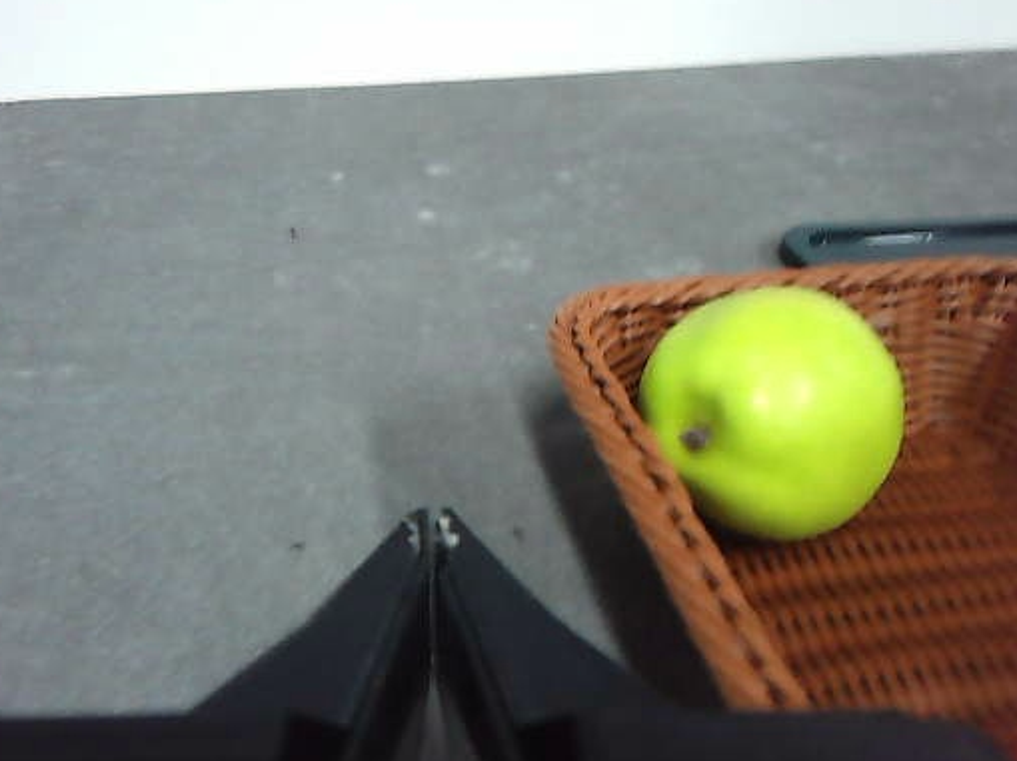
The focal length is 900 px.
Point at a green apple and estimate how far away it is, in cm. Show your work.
Position in the image: (776, 406)
Edge pixels: (702, 306), (859, 511)
Apparent span = √((859 - 702)² + (511 - 306)²) = 258 px
Real span ≈ 7.2 cm
Distance from the camera = focal length × real span / apparent span = 900 × 7.2 / 258 = 25.1 cm
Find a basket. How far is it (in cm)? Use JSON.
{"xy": [658, 496], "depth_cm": 22.3}
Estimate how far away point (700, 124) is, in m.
0.652
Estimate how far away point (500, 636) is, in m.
0.092
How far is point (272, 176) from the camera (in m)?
0.577
